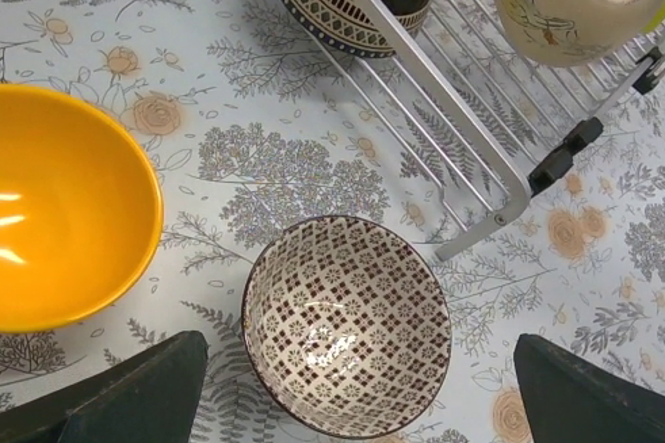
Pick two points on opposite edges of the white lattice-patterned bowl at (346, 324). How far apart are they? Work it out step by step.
Real size: about 11.4 cm
Edges: (346, 217), (346, 436)
Size in pixels = 436 - 217 = 219 px
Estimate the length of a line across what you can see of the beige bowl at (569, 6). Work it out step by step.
Real size: about 9.2 cm
Edges: (497, 8), (658, 8)
Size in pixels = 658 - 497 = 161 px
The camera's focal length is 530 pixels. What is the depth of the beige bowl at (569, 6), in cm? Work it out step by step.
Depth = focal length * real size / size in pixels = 530 * 9.2 / 161 = 30.3 cm
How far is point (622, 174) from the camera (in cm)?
51.7
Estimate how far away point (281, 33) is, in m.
0.38
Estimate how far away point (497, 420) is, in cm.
36.7
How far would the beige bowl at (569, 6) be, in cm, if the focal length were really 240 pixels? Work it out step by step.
Depth = focal length * real size / size in pixels = 240 * 9.2 / 161 = 13.7 cm
